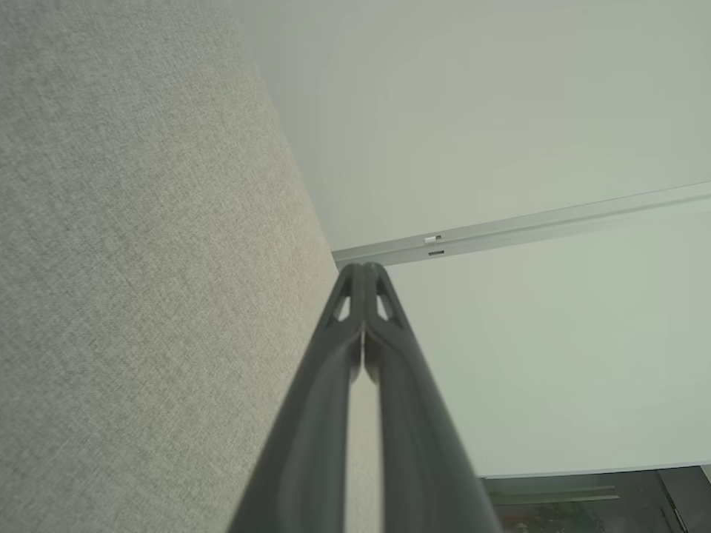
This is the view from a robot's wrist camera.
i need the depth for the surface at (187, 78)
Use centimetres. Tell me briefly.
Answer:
Roughly 22.7 cm from the viewpoint.
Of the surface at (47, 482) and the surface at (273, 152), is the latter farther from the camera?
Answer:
Yep.
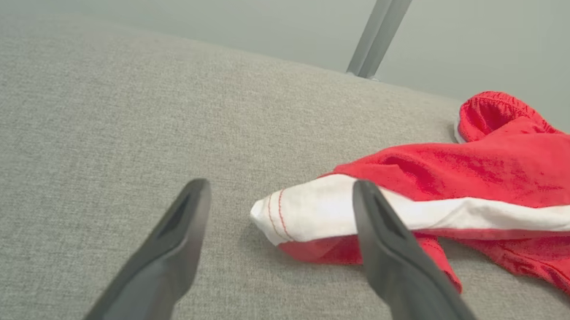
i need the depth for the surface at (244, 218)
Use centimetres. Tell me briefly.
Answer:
Roughly 20.2 cm from the viewpoint.
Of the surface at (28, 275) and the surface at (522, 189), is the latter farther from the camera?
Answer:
Yep.
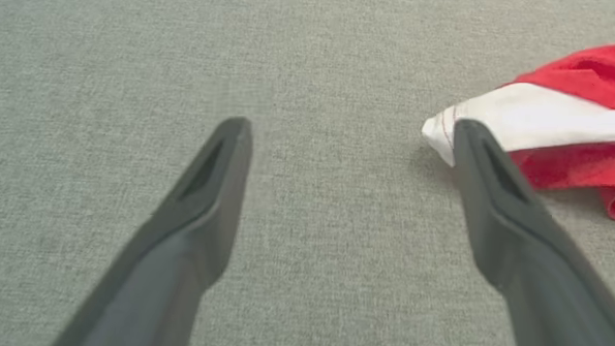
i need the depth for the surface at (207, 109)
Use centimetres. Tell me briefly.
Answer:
Roughly 25.8 cm from the viewpoint.
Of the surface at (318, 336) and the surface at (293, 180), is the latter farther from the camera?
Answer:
Yep.
